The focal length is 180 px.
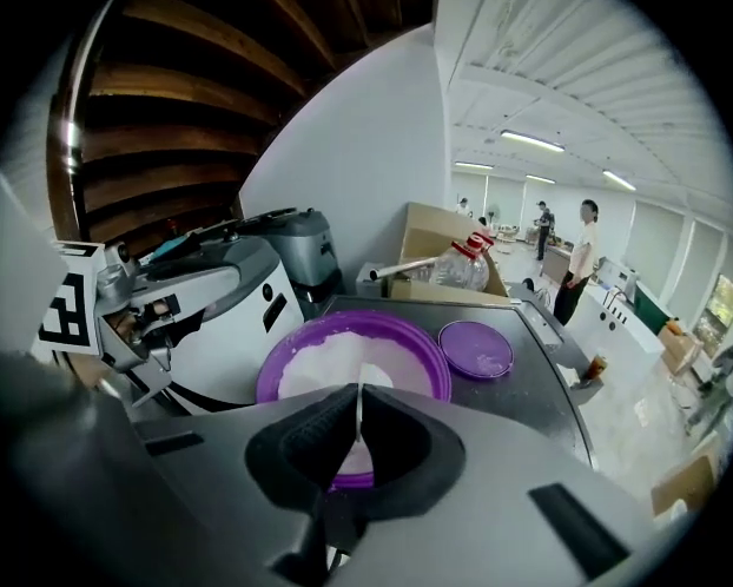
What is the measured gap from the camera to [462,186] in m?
4.606

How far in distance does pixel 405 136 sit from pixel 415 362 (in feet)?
4.598

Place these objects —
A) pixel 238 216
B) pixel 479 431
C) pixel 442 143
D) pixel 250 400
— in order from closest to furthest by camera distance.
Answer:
1. pixel 479 431
2. pixel 250 400
3. pixel 442 143
4. pixel 238 216

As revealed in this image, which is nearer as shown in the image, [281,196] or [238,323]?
[238,323]

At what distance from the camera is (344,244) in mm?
1427

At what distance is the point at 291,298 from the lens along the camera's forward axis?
2.084 feet

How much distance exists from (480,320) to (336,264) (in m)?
1.013

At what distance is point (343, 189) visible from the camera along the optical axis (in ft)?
3.944

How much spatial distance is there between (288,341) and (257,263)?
378mm

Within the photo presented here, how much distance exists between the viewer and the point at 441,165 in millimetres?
1040

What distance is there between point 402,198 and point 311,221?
2.230ft

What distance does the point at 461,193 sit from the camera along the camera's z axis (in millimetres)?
4715

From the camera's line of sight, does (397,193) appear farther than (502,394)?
Yes

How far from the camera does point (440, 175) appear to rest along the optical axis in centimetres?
107.3

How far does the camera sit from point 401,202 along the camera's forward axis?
3.952ft

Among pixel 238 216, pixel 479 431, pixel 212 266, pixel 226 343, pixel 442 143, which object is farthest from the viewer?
pixel 238 216

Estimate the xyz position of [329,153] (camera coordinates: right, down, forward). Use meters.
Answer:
(-0.260, -0.998, 1.071)

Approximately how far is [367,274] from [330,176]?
785mm

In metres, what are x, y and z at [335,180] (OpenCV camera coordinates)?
(-0.226, -0.828, 1.175)

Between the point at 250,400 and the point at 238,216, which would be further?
the point at 238,216

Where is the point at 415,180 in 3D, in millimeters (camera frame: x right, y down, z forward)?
(345, -795, 1118)

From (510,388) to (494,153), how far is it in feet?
17.775

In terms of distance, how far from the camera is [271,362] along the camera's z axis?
0.514 ft
